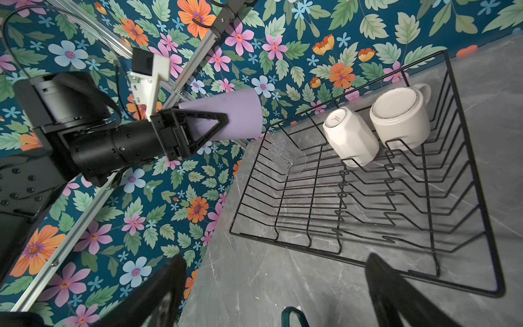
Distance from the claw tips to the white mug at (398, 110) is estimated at 0.33 m.
